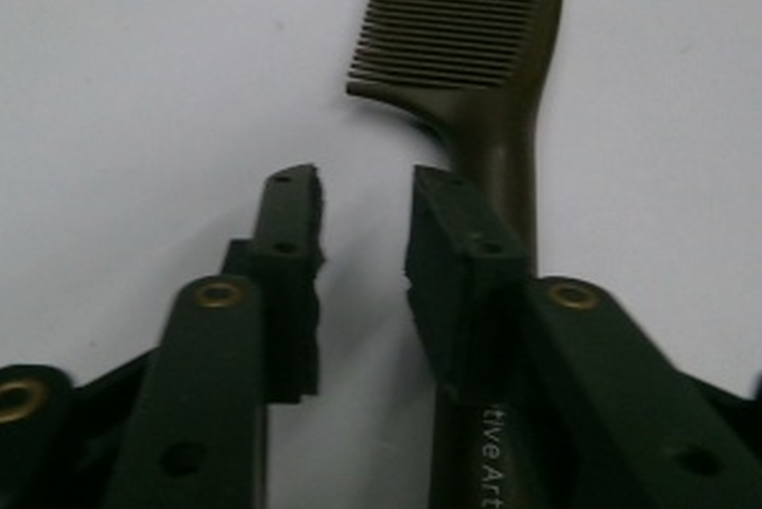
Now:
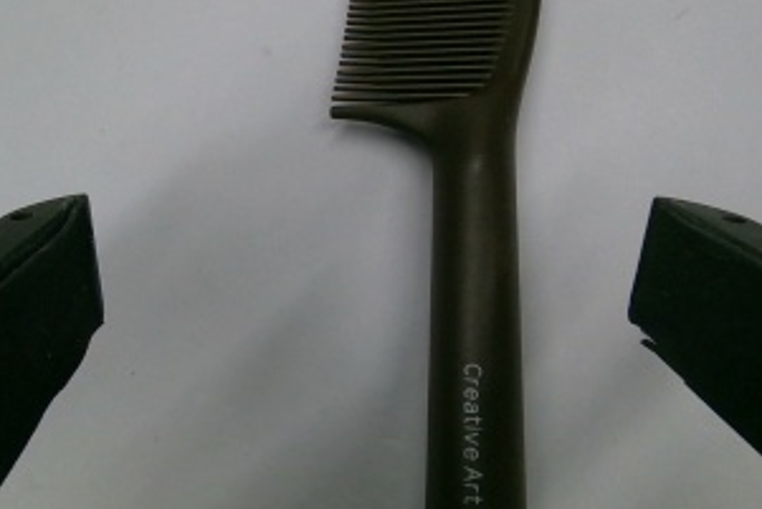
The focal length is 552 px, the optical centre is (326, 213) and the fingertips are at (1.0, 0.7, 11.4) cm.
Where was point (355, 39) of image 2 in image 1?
[377, 22]
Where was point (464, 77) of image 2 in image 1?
[484, 72]
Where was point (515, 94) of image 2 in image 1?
[536, 92]
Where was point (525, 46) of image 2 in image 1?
[546, 50]
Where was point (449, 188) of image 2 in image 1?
[470, 172]
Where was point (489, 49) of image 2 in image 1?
[510, 49]
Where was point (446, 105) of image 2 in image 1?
[467, 93]
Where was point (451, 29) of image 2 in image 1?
[474, 24]
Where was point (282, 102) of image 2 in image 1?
[292, 75]
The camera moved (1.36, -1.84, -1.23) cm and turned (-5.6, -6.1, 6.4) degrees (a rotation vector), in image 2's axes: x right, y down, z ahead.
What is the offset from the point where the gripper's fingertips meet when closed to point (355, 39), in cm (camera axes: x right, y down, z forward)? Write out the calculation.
Match in image 1: (377, 22)
Lens distortion: small
Without the rotation = (377, 22) rotated by (5.6, 6.1, -6.4) degrees = (414, -52)
Disparity in y = -52 − 39 = -91 px
Pixels from centre = -52 − 213 = -265 px
Depth = (focal length × move down − pixels from centre × move ahead) / disparity = (552 × (-1.84) − (-265) × (-1.23)) / (-91) = (-1015.68 − 325.95) / (-91) = -1341.63 / (-91) = 14.7 cm
Right of the camera = (x − centre x) × depth / focal length = (355 − 326) × 14.7 / 552 = 0.8 cm
Down from the camera = (y − centre y) × depth / focal length = (39 − 213) × 14.7 / 552 = -4.6 cm
From the fingertips = (right, down, depth) − fingertips = (0.8, -4.6, 14.7) − (1.0, 0.7, 11.4) = (-0.2, -5.3, 3.3) cm
Would the fingertips close on that exact spot? no
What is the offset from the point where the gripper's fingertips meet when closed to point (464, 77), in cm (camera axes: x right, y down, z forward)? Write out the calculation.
Match in image 1: (484, 72)
Lens distortion: small
Without the rotation = (484, 72) rotated by (5.6, 6.1, -6.4) degrees = (535, -15)
Disparity in y = -15 − 77 = -92 px
Pixels from centre = -15 − 213 = -228 px
Depth = (focal length × move down − pixels from centre × move ahead) / disparity = (552 × (-1.84) − (-228) × (-1.23)) / (-92) = (-1015.68 − 280.44) / (-92) = -1296.12 / (-92) = 14.1 cm
Right of the camera = (x − centre x) × depth / focal length = (464 − 326) × 14.1 / 552 = 3.5 cm
Down from the camera = (y − centre y) × depth / focal length = (77 − 213) × 14.1 / 552 = -3.5 cm
From the fingertips = (right, down, depth) − fingertips = (3.5, -3.5, 14.1) − (1.0, 0.7, 11.4) = (2.5, -4.2, 2.7) cm
Would the fingertips close on that exact spot? no
